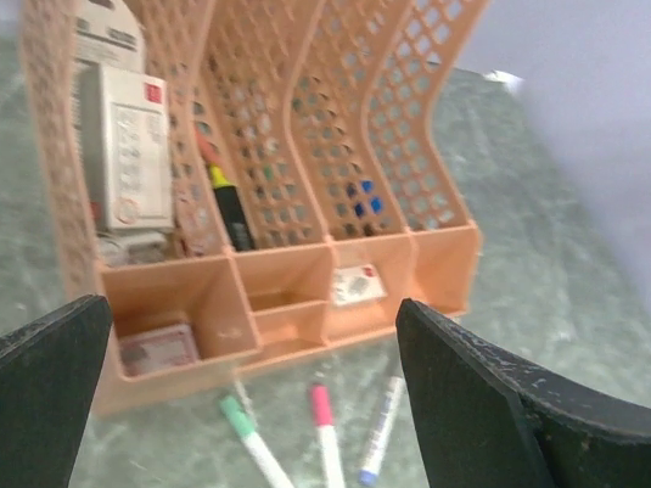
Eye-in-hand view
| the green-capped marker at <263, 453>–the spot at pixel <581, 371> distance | 40.6 cm |
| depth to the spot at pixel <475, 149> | 71.3 cm |
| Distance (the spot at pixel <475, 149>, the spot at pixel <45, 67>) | 53.5 cm |
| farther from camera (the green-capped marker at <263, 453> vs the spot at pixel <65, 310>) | the green-capped marker at <263, 453> |
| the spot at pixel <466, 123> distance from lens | 73.6 cm |
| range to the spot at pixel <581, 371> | 60.5 cm |
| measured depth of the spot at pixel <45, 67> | 34.5 cm |
